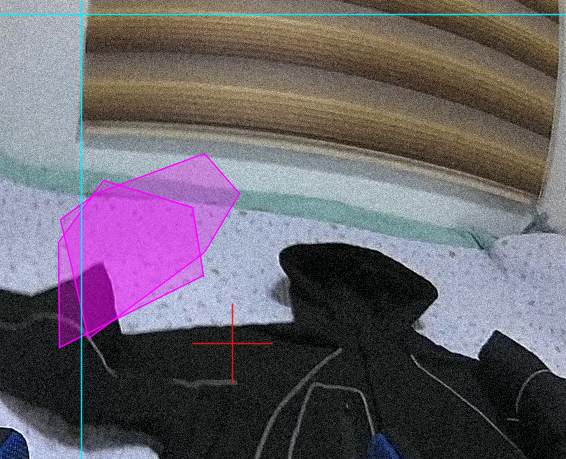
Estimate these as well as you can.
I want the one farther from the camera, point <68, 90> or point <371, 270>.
point <68, 90>
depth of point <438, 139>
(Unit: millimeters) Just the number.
1131
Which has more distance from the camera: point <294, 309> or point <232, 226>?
point <232, 226>
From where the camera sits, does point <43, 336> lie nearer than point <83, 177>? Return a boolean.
true
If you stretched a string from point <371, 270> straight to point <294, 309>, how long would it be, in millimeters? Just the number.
154
